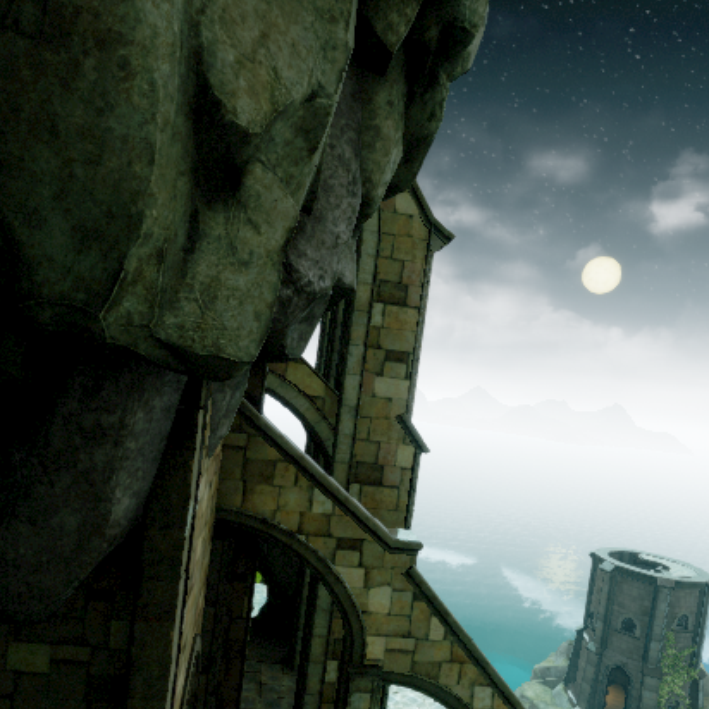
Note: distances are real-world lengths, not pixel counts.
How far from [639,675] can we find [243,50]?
39973 mm

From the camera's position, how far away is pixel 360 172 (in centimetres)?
931

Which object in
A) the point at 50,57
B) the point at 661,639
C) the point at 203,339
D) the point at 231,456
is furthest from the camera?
the point at 661,639

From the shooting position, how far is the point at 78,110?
5.14 metres

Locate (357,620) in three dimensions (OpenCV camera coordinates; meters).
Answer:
(0.04, 5.91, 11.58)

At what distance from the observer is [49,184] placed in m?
5.31

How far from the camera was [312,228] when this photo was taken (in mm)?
8387

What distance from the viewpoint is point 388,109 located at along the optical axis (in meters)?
9.43

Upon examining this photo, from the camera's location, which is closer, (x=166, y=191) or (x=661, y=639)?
(x=166, y=191)

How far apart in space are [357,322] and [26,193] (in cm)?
1132

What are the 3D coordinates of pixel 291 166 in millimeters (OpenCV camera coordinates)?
(-781, -2241, 6985)

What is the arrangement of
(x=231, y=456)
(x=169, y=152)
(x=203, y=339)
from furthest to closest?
(x=231, y=456), (x=203, y=339), (x=169, y=152)

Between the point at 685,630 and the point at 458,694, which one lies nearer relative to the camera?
the point at 458,694

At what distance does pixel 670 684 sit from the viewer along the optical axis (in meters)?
32.3

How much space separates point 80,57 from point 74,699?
778 cm

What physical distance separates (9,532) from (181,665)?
3.57m

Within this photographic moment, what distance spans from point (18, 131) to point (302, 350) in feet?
16.3

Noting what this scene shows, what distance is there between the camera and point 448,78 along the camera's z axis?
10295 mm

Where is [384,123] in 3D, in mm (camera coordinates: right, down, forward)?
(463, -3673, 9427)

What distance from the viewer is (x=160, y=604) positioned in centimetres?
721

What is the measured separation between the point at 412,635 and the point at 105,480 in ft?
27.4

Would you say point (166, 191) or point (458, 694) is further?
point (458, 694)

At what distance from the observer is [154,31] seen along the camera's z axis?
205 inches
